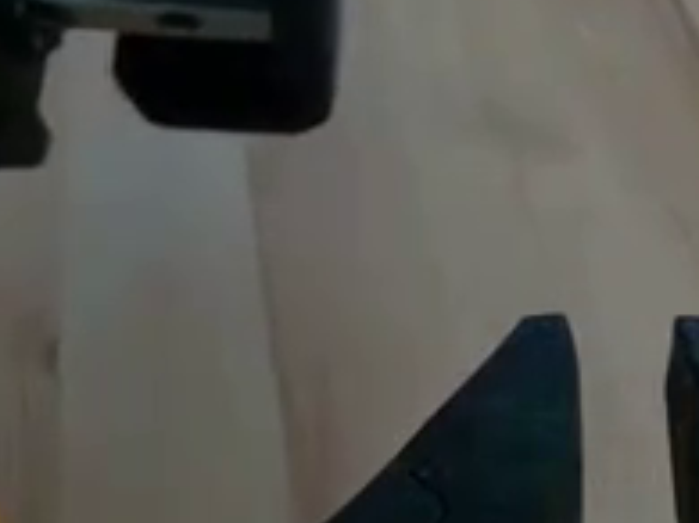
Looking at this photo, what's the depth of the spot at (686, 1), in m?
0.343 meters
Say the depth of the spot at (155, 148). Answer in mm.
310 millimeters
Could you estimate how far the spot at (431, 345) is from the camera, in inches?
10.4 inches
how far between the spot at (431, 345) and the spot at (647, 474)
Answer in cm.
5.5 centimeters
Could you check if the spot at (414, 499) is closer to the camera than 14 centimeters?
yes
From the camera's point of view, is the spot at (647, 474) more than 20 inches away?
no
